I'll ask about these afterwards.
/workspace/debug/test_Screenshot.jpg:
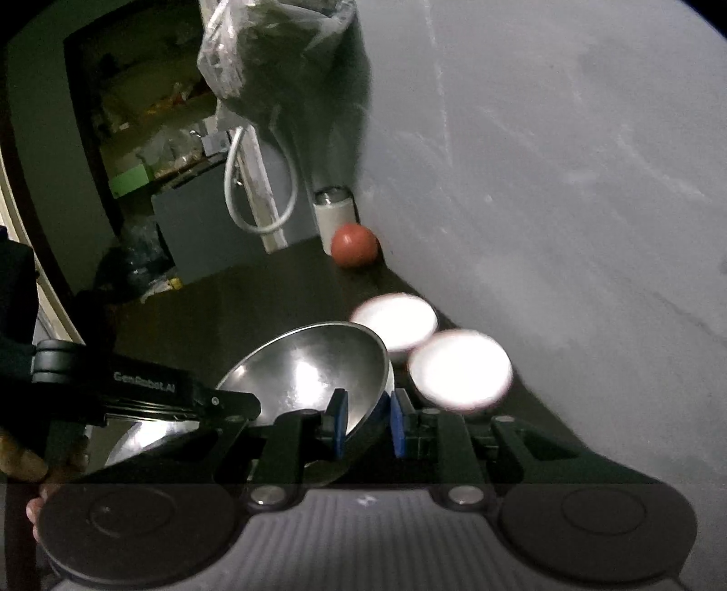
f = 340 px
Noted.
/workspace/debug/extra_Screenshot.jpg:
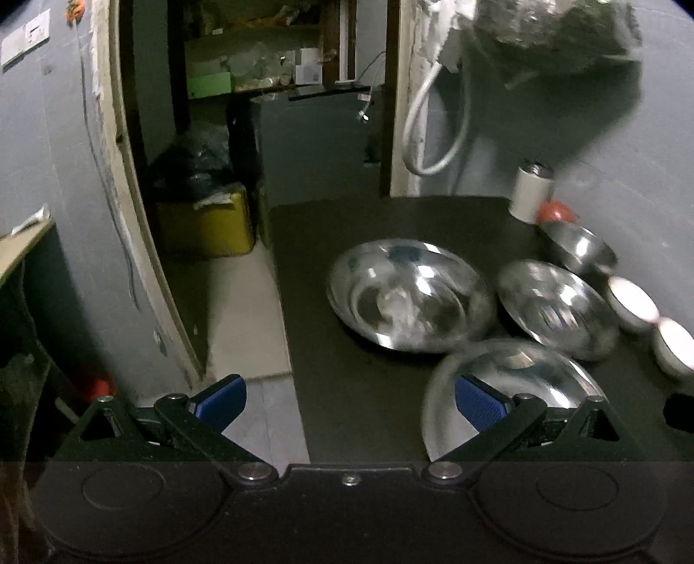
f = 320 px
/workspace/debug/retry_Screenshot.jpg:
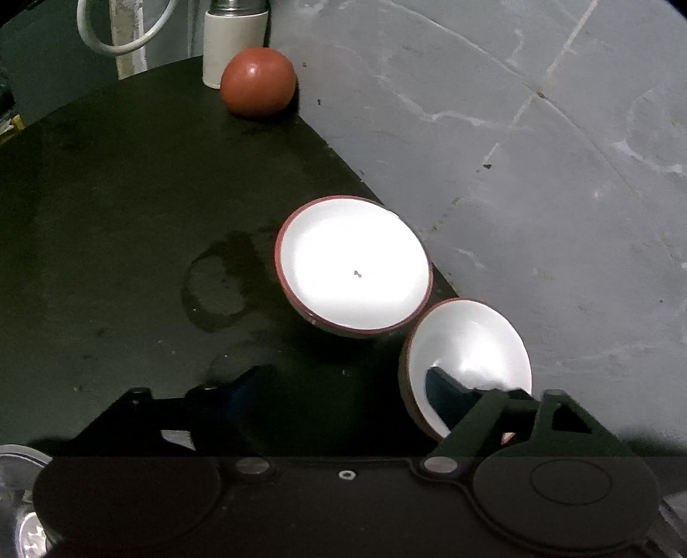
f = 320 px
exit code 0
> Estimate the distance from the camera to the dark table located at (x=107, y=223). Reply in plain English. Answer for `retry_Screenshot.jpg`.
Maybe 18 cm.
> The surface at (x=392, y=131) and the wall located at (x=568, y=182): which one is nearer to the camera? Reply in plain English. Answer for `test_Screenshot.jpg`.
Closer: the wall located at (x=568, y=182)
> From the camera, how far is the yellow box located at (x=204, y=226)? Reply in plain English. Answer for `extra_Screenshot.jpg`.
158 cm from the camera.
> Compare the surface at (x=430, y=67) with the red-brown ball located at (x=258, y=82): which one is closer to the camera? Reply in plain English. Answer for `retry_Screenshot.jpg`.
The surface at (x=430, y=67) is nearer.
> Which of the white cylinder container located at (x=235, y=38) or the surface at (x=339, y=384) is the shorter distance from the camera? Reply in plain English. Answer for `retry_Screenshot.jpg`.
Going with the surface at (x=339, y=384).
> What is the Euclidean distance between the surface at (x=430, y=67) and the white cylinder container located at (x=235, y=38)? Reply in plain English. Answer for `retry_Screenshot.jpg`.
Best guess: 21 cm.
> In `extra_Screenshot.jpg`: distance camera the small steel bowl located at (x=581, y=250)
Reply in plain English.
Its depth is about 40 cm.
